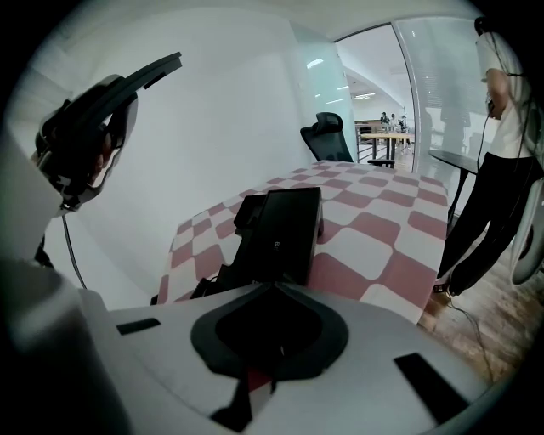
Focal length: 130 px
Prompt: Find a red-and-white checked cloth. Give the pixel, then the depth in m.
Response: column 383, row 238, 0.170 m

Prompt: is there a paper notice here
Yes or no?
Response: No.

